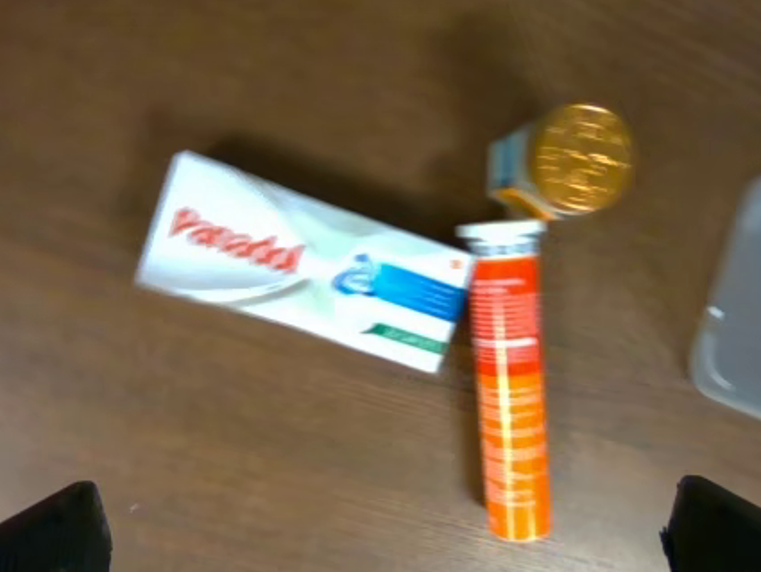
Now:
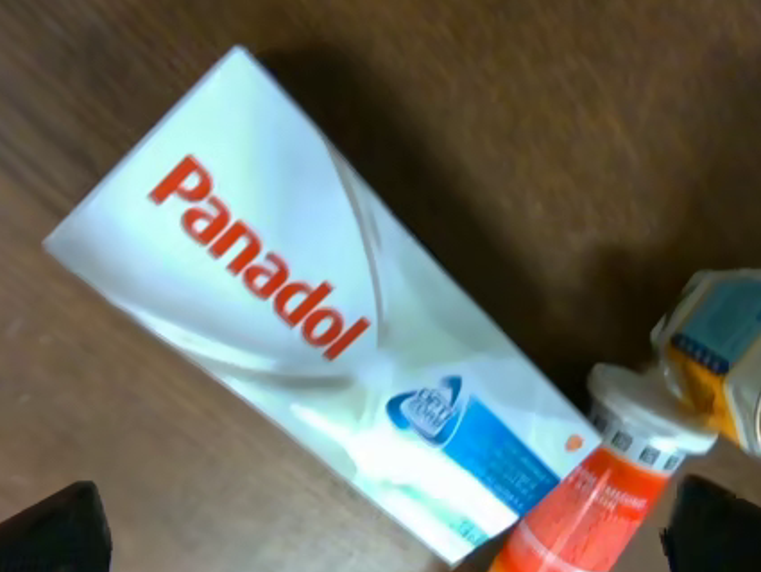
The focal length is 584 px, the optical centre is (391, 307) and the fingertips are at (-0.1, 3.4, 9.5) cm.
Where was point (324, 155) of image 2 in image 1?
[242, 178]
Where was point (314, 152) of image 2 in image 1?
[237, 179]
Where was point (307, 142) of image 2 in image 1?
[230, 175]
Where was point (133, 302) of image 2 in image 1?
[183, 287]
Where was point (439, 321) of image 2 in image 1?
[338, 229]
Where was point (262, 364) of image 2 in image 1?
[257, 292]
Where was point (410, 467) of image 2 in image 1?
[368, 316]
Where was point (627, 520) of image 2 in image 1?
[521, 295]
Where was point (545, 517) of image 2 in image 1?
[476, 320]
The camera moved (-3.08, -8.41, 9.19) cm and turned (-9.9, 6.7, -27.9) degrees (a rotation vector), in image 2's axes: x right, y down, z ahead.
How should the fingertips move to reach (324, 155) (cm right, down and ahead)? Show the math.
Match in image 1: (242, 178)
Lens distortion: small
Without the rotation = (242, 178) rotated by (9.9, -6.7, 27.9) degrees = (269, -14)
Parallax in y = -14 - 155 = -169 px
Pixels from centre = -14 - 307 = -321 px
Depth = (focal length * move down - pixels from centre * move ahead) / parallax = (584 * (-8.41) - (-321) * 9.19) / (-169) = (-4911.44 - (-2949.99)) / (-169) = -1961.45 / (-169) = 11.6 cm
Right of the camera = (x - centre x) * depth / focal length = (324 - 391) * 11.6 / 584 = -1.3 cm
Down from the camera = (y - centre y) * depth / focal length = (155 - 307) * 11.6 / 584 = -3.0 cm
From the fingertips = (right, down, depth) - fingertips = (-1.3, -3.0, 11.6) - (-0.1, 3.4, 9.5) = (-1.2, -6.4, 2.1) cm
If I closed now, would that point be between the fingertips? no
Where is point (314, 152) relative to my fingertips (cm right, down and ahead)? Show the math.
Match in image 1: (237, 179)
Lens distortion: small
Without the rotation = (237, 179) rotated by (9.9, -6.7, 27.9) degrees = (264, -16)
Parallax in y = -16 - 152 = -168 px
Pixels from centre = -16 - 307 = -323 px
Depth = (focal length * move down - pixels from centre * move ahead) / parallax = (584 * (-8.41) - (-323) * 9.19) / (-168) = (-4911.44 - (-2968.37)) / (-168) = -1943.07 / (-168) = 11.6 cm
Right of the camera = (x - centre x) * depth / focal length = (314 - 391) * 11.6 / 584 = -1.5 cm
Down from the camera = (y - centre y) * depth / focal length = (152 - 307) * 11.6 / 584 = -3.1 cm
From the fingertips = (right, down, depth) - fingertips = (-1.5, -3.1, 11.6) - (-0.1, 3.4, 9.5) = (-1.4, -6.5, 2.1) cm
If I closed now, would that point be between the fingertips? no
